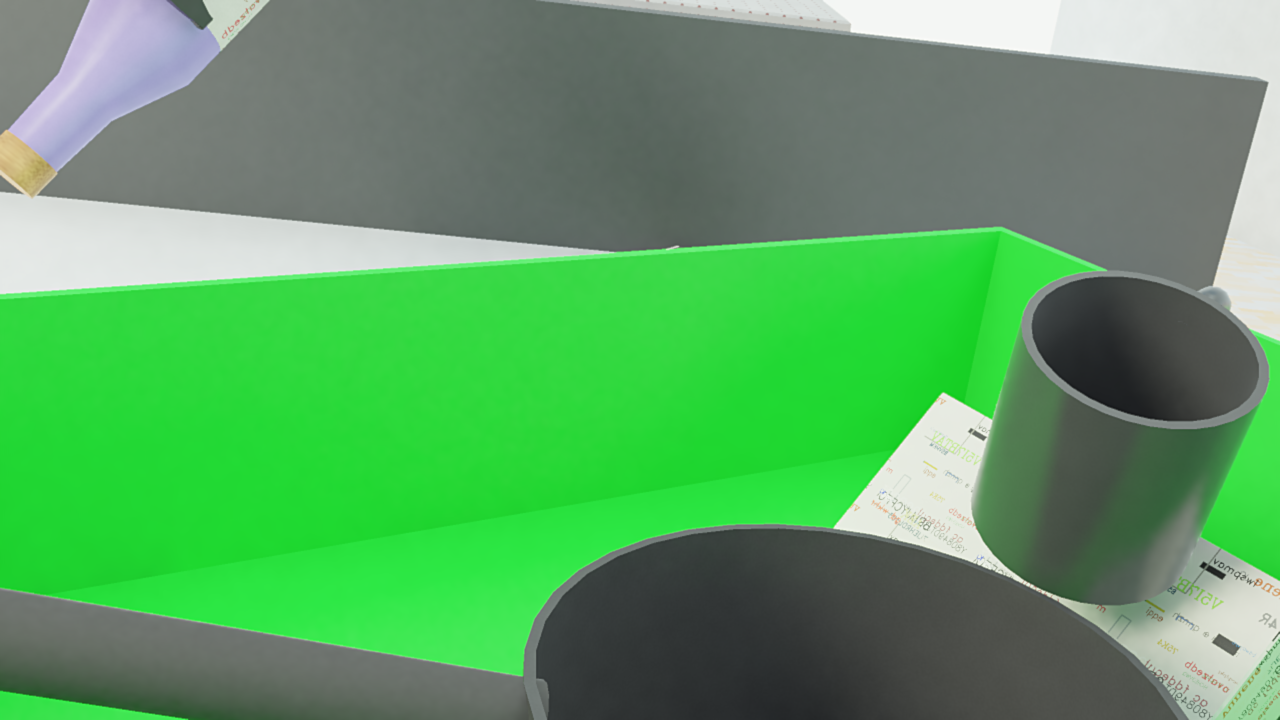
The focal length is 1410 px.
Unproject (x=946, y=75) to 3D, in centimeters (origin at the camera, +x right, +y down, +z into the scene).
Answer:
(21.4, -19.8, 98.1)

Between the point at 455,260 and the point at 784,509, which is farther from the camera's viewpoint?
the point at 455,260

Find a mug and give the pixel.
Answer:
(1098,465)

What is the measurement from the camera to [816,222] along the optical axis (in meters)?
1.02

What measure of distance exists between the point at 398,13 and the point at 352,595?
0.52 m

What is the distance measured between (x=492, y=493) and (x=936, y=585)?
239 millimetres

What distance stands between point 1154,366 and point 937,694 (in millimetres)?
131

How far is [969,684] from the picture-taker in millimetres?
430

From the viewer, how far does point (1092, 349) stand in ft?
1.54

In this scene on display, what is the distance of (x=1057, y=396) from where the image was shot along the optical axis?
0.41 meters

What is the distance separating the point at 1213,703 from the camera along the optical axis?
0.44 metres

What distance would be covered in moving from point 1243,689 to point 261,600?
34.5 cm

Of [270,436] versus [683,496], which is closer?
[270,436]

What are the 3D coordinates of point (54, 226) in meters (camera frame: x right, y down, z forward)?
(-0.386, -0.088, 0.929)

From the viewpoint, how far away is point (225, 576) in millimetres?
547

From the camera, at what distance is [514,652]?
52.1cm

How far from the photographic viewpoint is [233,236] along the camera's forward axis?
0.95 metres

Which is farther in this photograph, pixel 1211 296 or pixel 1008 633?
pixel 1211 296
